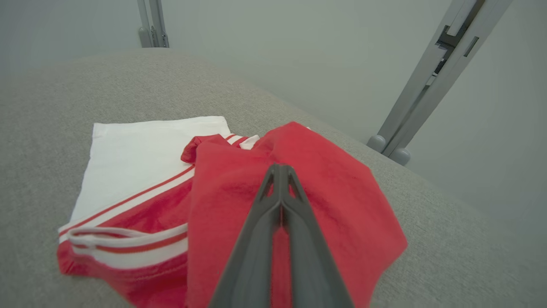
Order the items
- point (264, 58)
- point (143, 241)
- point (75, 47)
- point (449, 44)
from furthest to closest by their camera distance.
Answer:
point (75, 47), point (264, 58), point (449, 44), point (143, 241)

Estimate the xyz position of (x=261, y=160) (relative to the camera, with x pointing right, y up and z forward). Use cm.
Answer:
(-0.6, -0.4, 12.6)

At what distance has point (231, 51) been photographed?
72.5 centimetres

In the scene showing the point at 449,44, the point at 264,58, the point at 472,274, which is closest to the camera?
the point at 472,274

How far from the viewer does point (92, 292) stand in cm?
12.4

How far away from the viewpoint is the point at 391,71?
0.463 metres

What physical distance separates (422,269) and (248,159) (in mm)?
166

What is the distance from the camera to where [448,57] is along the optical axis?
39.5 cm

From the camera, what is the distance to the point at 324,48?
0.529 m

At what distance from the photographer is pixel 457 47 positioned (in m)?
0.380

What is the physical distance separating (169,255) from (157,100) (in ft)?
0.762

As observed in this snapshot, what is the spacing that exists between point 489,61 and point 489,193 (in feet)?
0.929

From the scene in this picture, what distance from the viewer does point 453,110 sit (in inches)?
16.77

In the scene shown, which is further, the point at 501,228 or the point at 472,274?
the point at 501,228

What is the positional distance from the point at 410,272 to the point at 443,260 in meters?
0.040

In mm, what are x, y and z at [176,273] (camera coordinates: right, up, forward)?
(-51, -64, 110)

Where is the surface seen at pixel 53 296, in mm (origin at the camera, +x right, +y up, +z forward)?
(-134, -88, 120)

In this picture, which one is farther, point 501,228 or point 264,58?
point 264,58

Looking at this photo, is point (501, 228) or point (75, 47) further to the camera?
point (75, 47)

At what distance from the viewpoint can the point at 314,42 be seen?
0.537 m

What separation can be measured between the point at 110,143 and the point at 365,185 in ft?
0.771

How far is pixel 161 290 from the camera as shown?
0.112m

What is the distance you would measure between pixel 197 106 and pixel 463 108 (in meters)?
0.506
